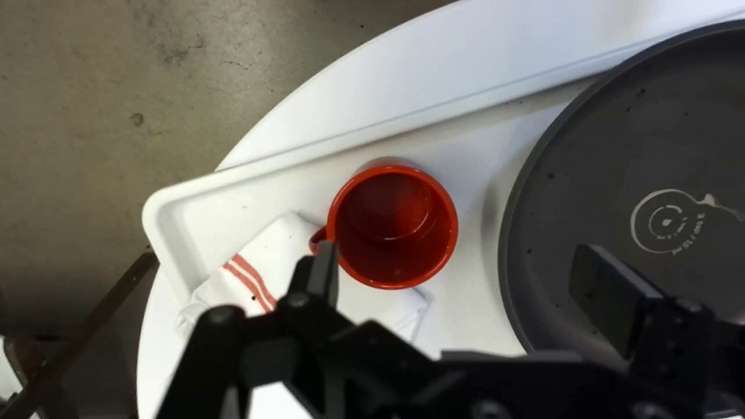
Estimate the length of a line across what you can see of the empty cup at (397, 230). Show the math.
Actual size ~ 9.0 cm
Edge pixels: (338, 192), (446, 263)
Size in pixels = sqrt((446 - 338)**2 + (263 - 192)**2) = 129 px
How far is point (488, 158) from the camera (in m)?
0.37
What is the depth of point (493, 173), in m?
0.37
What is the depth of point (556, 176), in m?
0.35
